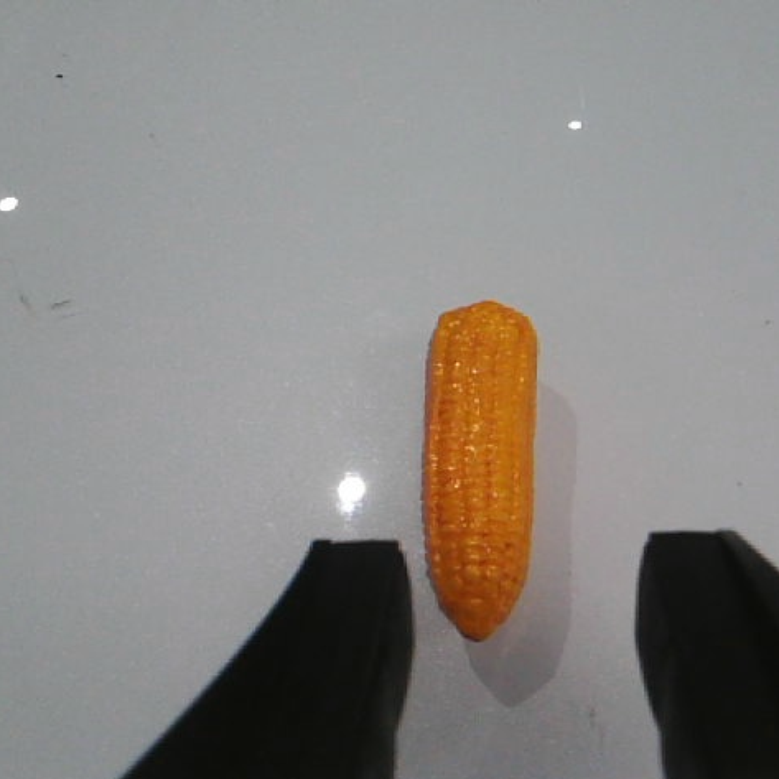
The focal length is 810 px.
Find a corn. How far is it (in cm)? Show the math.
Position in the image: (483, 346)
Edge pixels: (473, 638), (483, 302)
Span in pixels = √((483 - 473)² + (638 - 302)²) = 336 px
Actual span ≈ 13.3 cm
Distance from the camera = focal length × actual span / span in pixels = 810 × 13.3 / 336 = 32.1 cm
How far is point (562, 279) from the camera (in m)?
0.397
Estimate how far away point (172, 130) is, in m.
0.502
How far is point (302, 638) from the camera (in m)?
0.092
